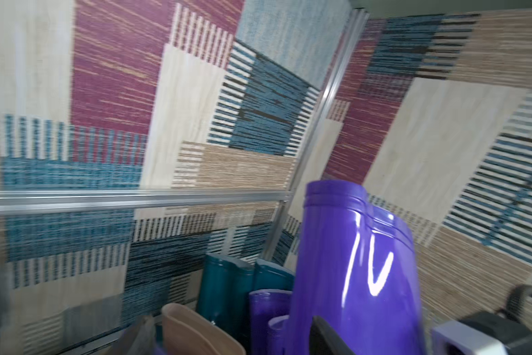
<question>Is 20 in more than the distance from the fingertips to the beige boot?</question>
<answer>yes</answer>
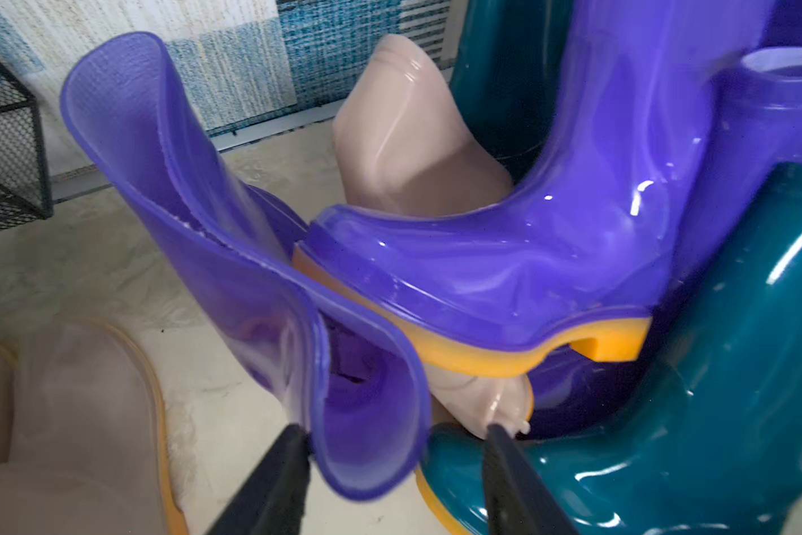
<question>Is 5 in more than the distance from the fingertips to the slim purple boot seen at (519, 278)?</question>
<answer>yes</answer>
